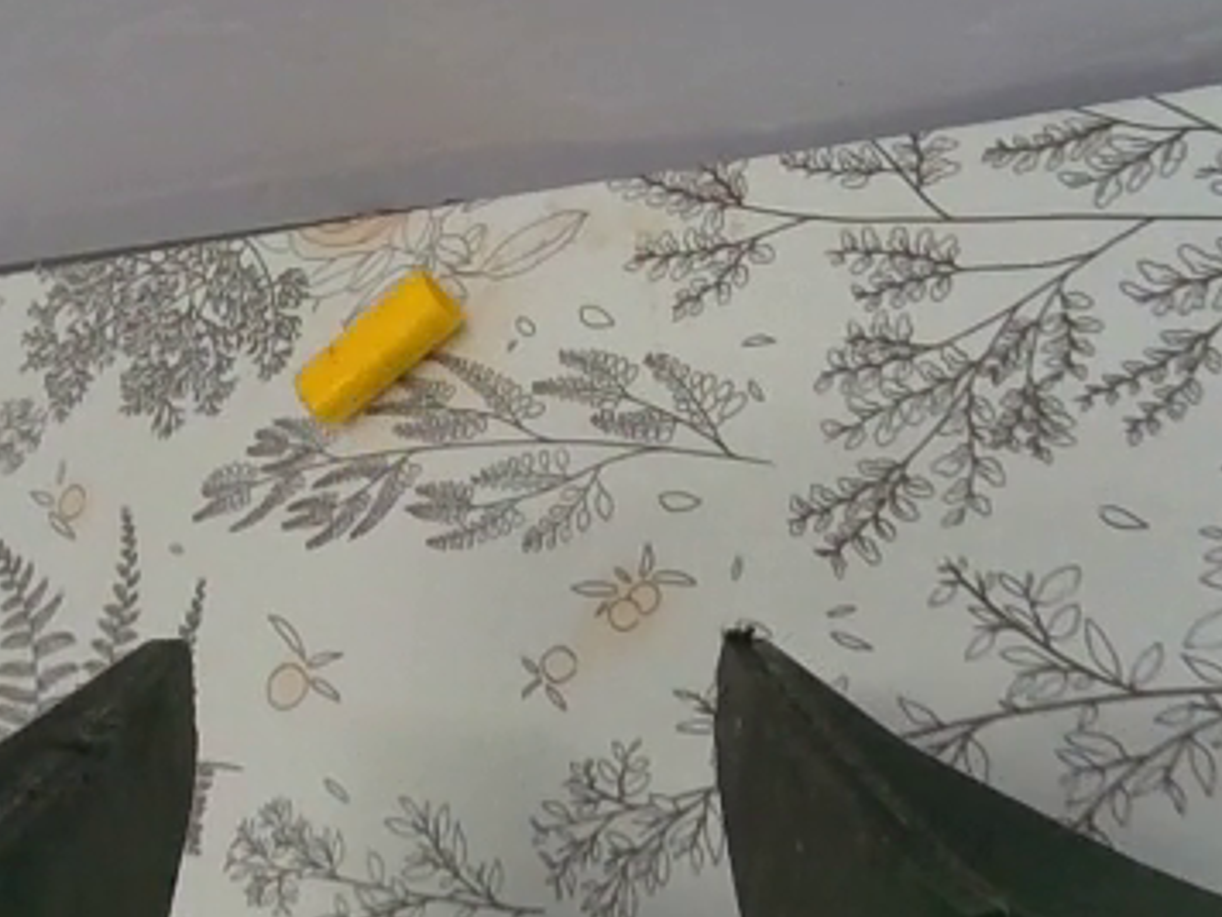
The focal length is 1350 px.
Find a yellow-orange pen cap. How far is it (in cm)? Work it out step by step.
Position in the image: (417, 314)
Opposite edges: (308, 408), (443, 292)
Apparent size = √((443 − 308)² + (408 − 292)²) = 178 px
Real size ≈ 3.1 cm
Depth = focal length × real size / apparent size = 1350 × 3.1 / 178 = 23.5 cm
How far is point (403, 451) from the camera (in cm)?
23.4
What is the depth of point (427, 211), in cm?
25.0
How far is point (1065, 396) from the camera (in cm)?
17.8
